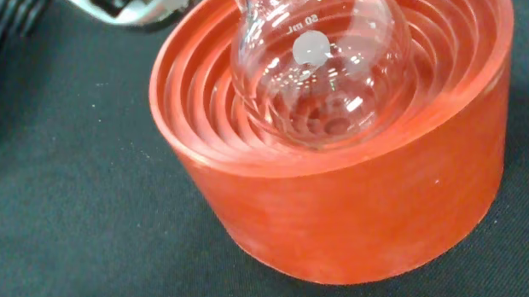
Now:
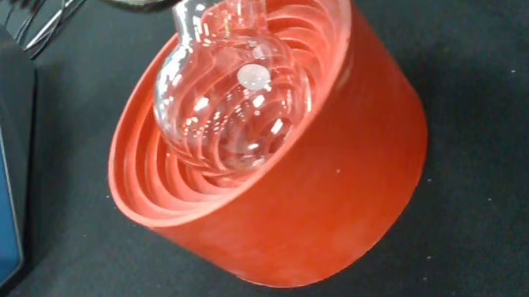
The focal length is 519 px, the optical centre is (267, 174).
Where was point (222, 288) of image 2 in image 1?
[218, 254]
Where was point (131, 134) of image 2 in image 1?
[182, 50]
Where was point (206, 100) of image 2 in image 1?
[299, 45]
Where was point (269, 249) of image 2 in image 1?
[318, 236]
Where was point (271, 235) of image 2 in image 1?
[333, 222]
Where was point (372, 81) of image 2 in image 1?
[501, 98]
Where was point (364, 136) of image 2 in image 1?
[473, 154]
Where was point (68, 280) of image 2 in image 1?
[21, 180]
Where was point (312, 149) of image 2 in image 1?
[430, 148]
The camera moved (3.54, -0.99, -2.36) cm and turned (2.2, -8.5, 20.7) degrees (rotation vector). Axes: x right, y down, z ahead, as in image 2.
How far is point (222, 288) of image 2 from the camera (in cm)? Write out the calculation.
In image 1: (218, 254)
Lens distortion: small
With the camera's turn undone = (218, 254) rotated by (-2.2, 8.5, -20.7) degrees = (329, 273)
Shift in x = 329 - 222 = 107 px
Pixels from centre = 329 - 267 = 62 px
Depth = (focal length * move right - pixels from centre * move ahead) / shift = (519 * 3.54 - 62 * (-2.36)) / 107 = (1837.26 - (-146.32)) / 107 = 1983.58 / 107 = 18.5 cm
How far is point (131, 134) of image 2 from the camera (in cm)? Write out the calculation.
In image 1: (182, 50)
Lens distortion: small
With the camera's turn undone = (182, 50) rotated by (-2.2, 8.5, -20.7) degrees = (225, 96)
Shift in x = 225 - 131 = 94 px
Pixels from centre = 225 - 267 = -42 px
Depth = (focal length * move right - pixels from centre * move ahead) / shift = (519 * 3.54 - (-42) * (-2.36)) / 94 = (1837.26 - 99.12) / 94 = 1738.14 / 94 = 18.5 cm
